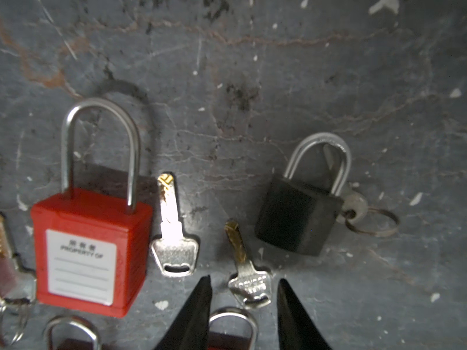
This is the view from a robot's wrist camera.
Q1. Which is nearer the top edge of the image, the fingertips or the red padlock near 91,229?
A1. the red padlock near 91,229

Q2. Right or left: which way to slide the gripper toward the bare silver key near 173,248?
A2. left

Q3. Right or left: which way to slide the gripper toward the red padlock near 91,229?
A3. left

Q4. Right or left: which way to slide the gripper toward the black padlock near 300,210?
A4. right

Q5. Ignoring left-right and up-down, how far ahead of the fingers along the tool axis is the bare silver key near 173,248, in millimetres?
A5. approx. 13 millimetres

